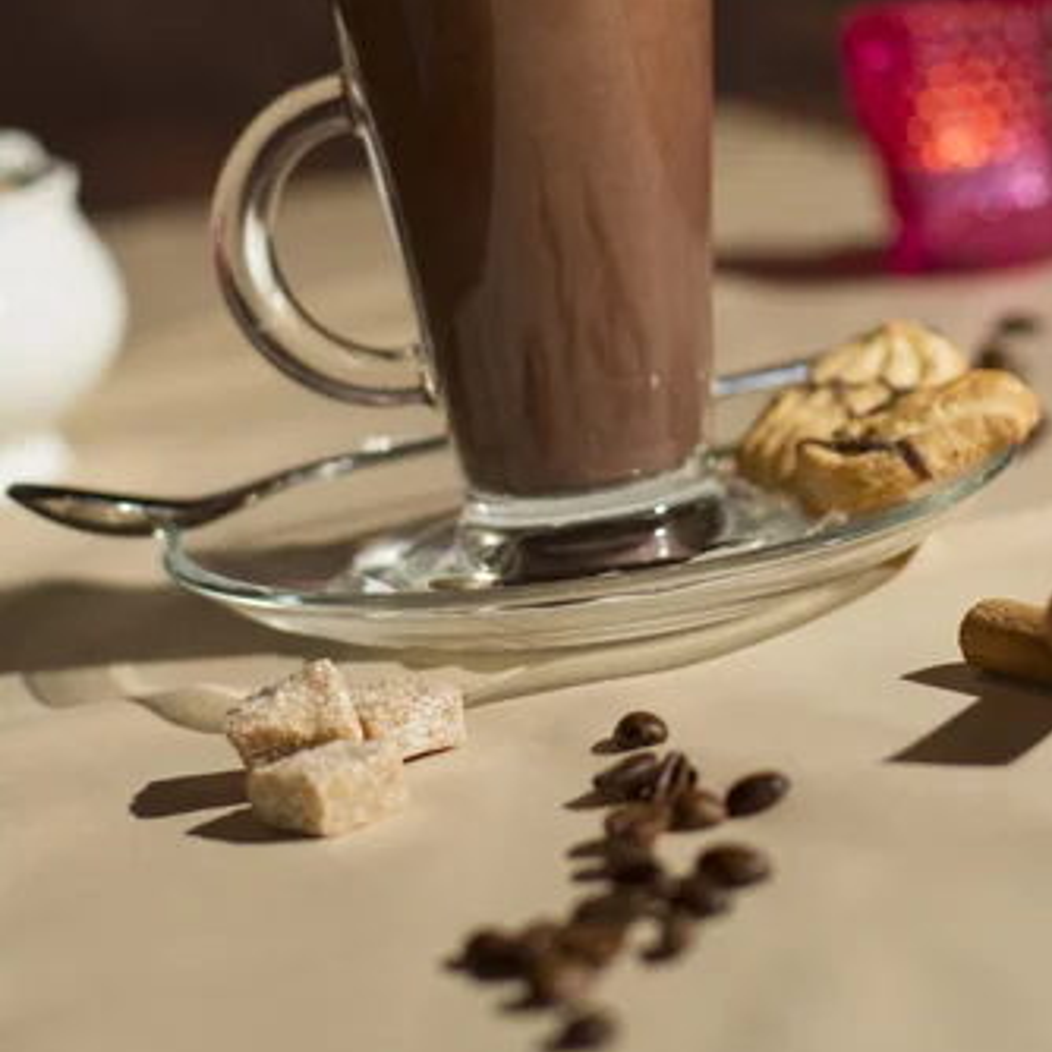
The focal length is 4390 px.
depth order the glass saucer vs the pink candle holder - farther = pink candle holder
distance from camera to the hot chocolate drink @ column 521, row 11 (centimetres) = 75.0
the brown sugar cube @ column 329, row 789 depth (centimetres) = 66.5
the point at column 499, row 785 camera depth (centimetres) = 68.3
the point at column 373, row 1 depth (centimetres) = 76.4
